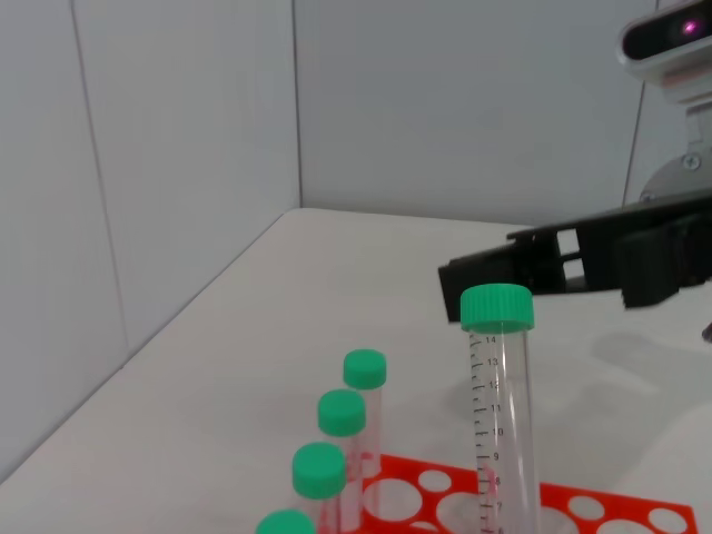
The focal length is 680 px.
Question: Quick sanity check: pixel (191, 339) more than 30 inches out from the camera?
Answer: No

Question: Report the depth value at pixel (47, 274). I need it in inches.
Answer: The distance from the camera to pixel (47, 274) is 16.7 inches.

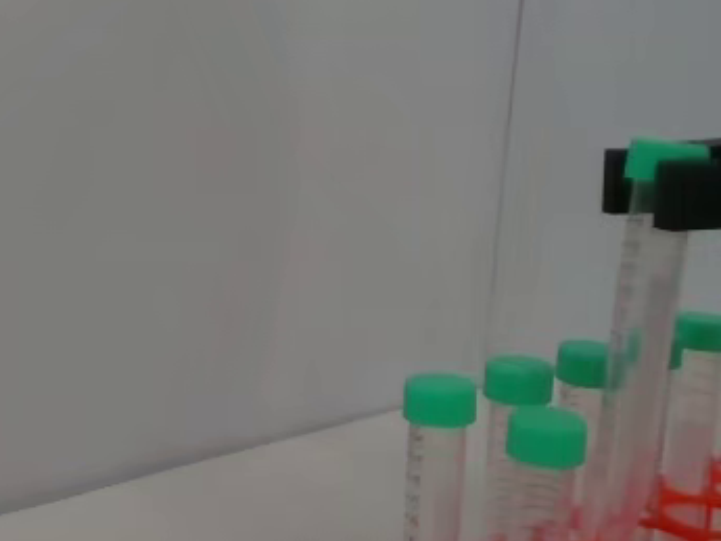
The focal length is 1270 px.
Question: Quick sanity check: the tube at (642, 333) more than 6 inches out from the camera?
Answer: Yes

Question: Report the depth value at pixel (191, 318). I need it in inches.
Answer: The distance from the camera to pixel (191, 318) is 23.2 inches.

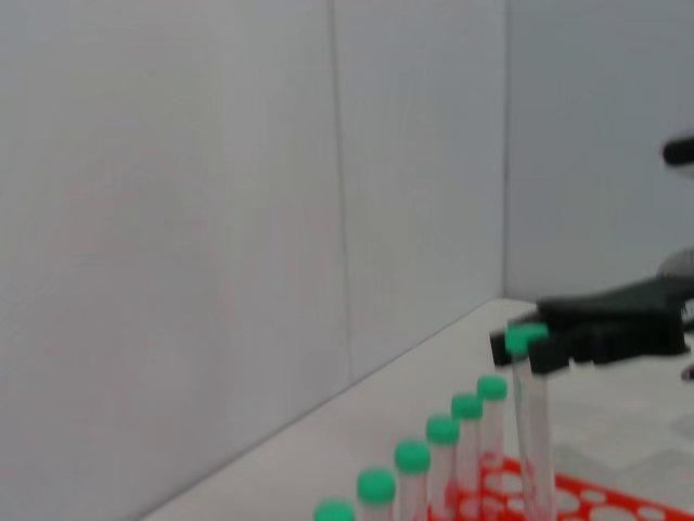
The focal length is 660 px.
Question: Quick sanity check: the rack at (618, 497) more than 41 inches out from the camera?
Answer: No

Question: Report the depth value at the tube at (534, 424). I need it in inches.
Answer: The distance from the camera to the tube at (534, 424) is 14.8 inches.

